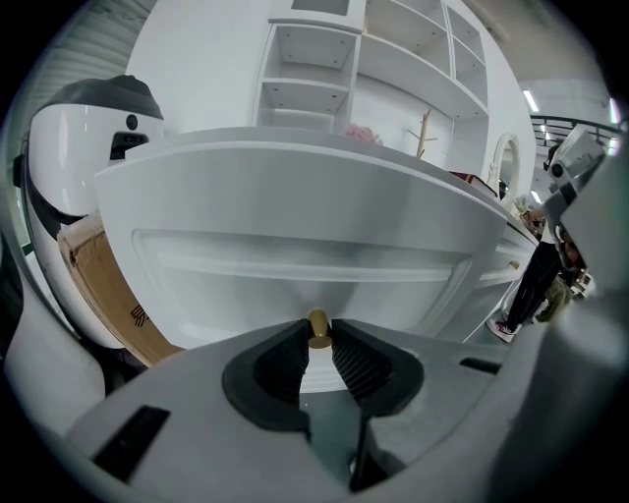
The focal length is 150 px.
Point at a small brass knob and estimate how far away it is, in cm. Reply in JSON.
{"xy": [318, 329], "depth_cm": 8.8}
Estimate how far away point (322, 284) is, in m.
0.096
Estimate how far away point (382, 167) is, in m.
0.070
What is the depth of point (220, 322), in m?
0.109
